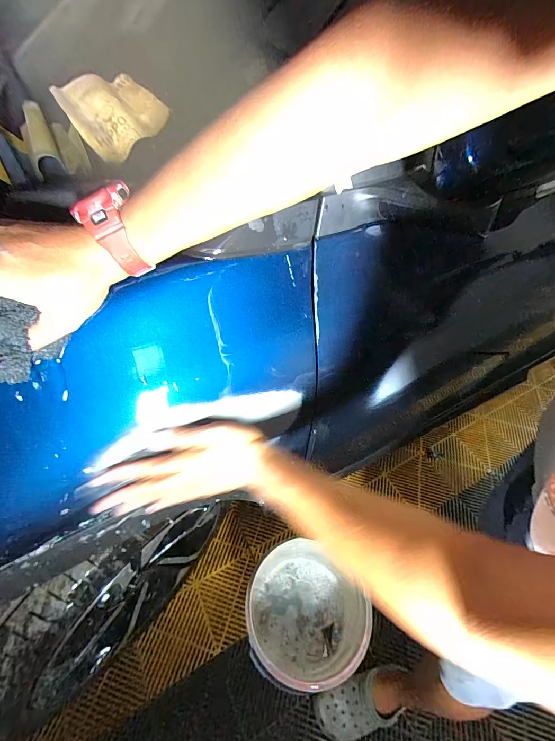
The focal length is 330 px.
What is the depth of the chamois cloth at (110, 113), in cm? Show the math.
Endpoints: (52, 85), (118, 163)
Actual span: about 13.2 cm
Span in pixels = sqrt((118 - 52)^2 + (163 - 85)^2) = 102 px
Distance from the camera = focal length * actual span / span in pixels = 330 * 13.2 / 102 = 42.7 cm
